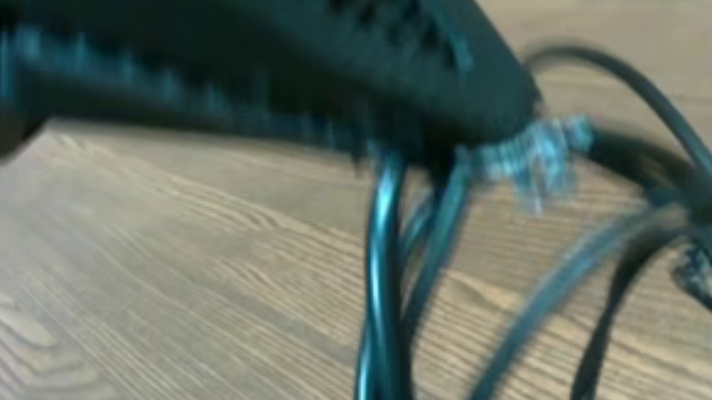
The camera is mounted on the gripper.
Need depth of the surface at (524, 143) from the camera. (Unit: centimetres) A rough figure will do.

12cm

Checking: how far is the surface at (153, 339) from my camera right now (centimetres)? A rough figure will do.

50cm

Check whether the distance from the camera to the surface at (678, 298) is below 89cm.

yep

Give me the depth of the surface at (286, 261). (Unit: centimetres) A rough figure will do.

53cm

